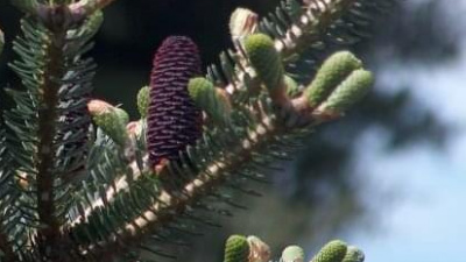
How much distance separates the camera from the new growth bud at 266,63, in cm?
Roughly 76.0 cm.

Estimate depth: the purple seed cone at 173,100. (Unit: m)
About 0.815 m.

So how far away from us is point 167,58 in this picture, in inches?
32.4 in or so.

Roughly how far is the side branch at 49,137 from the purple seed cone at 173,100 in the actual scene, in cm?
That's roughly 4.8 cm.

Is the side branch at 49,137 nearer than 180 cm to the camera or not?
yes

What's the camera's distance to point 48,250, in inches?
The depth is 32.9 in.

